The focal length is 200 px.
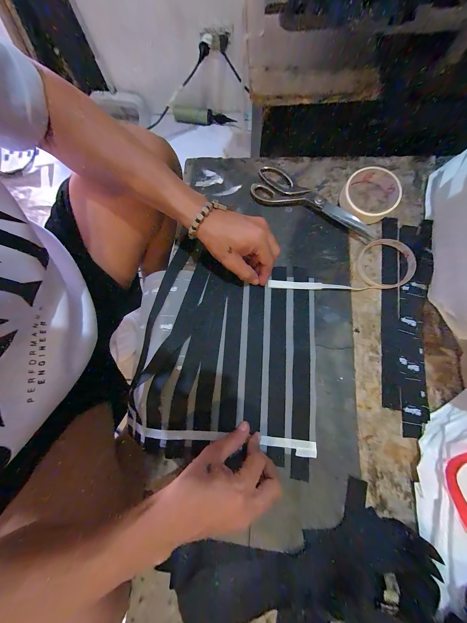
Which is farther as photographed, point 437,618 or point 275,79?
point 275,79

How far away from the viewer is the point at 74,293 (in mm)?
295

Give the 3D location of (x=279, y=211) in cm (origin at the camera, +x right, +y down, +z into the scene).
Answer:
(8.2, -18.1, 35.9)

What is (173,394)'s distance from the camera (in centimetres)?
30.2

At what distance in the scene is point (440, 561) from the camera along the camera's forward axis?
0.786ft

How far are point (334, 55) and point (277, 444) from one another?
59.0cm

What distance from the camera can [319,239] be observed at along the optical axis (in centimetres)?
35.0

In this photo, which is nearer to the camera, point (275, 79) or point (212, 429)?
point (212, 429)

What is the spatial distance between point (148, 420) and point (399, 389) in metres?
0.378

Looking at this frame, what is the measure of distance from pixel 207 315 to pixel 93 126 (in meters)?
0.275

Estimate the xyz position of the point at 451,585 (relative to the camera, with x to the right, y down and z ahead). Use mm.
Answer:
(255, 320, 232)

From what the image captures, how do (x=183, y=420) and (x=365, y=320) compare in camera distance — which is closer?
(x=183, y=420)

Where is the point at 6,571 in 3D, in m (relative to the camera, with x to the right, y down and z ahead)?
(-0.231, 0.264, 0.202)

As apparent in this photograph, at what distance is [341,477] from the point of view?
0.282 meters

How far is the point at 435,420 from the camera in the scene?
0.928ft

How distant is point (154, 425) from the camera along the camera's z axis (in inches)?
11.49

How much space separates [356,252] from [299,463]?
0.346m

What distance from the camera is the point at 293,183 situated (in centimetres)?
36.6

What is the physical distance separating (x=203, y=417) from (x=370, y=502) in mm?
256

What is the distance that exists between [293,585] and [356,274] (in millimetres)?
439

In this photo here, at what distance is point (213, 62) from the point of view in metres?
0.723
